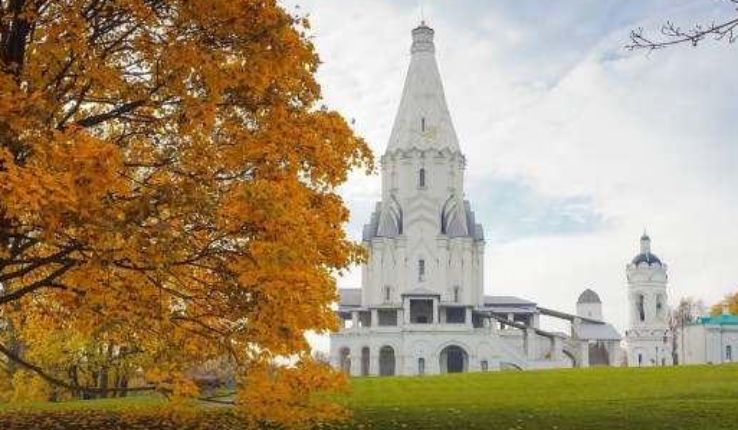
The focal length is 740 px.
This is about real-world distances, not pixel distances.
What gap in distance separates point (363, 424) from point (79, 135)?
10.2 m

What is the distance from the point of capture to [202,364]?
12.4 meters

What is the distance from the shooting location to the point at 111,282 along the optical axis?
10.5 meters

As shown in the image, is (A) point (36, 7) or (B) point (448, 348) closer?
(A) point (36, 7)

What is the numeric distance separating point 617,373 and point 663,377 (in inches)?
159

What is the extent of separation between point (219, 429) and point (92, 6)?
9071mm

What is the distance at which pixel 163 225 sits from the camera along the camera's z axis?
8430mm

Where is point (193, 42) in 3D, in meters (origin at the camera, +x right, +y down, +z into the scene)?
(-2.18, -2.14, 9.16)

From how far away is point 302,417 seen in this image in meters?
10.3

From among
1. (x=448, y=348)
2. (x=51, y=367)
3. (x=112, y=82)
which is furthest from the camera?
(x=448, y=348)

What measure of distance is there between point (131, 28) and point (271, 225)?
3814 millimetres

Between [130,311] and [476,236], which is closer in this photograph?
[130,311]

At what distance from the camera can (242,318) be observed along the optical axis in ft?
34.0

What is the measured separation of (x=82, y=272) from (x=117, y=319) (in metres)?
1.73

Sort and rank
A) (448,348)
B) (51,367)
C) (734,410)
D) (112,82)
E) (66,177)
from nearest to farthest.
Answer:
1. (66,177)
2. (112,82)
3. (734,410)
4. (51,367)
5. (448,348)

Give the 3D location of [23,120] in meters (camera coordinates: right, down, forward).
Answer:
(-3.55, -0.98, 7.55)

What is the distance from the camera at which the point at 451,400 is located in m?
22.2

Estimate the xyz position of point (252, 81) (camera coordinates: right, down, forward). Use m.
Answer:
(-1.51, -1.73, 9.56)

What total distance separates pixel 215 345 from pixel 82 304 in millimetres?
1930

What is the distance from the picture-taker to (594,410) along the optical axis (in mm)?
17546

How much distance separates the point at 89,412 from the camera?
1856cm

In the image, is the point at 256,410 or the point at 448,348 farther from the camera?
the point at 448,348

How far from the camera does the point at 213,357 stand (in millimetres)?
11507
